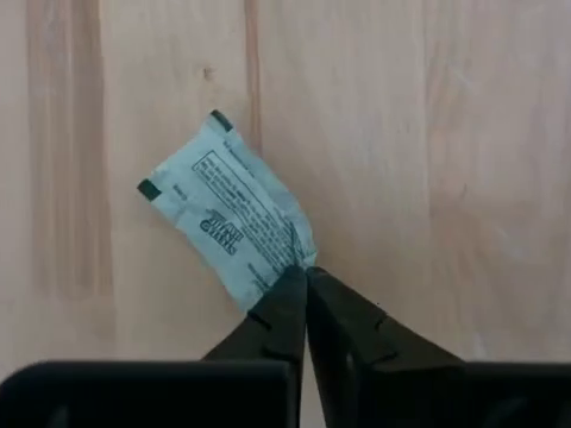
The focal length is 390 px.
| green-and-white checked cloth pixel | not in frame |
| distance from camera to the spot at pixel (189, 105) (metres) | 0.118 |
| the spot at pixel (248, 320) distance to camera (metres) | 0.072 |
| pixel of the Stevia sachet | (227, 208) |
